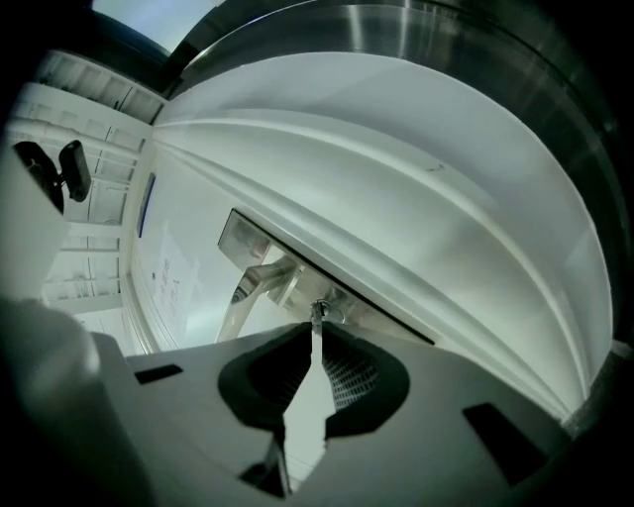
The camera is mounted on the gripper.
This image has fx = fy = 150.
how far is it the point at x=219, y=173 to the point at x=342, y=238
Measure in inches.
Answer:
about 8 inches
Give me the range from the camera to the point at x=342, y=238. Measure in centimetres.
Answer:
about 13 centimetres
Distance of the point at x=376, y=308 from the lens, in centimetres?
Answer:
about 15 centimetres
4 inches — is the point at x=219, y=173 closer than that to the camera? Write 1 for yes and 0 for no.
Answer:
0
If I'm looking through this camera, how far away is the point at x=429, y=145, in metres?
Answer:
about 0.10 metres
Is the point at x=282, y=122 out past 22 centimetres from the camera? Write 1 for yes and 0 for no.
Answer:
0
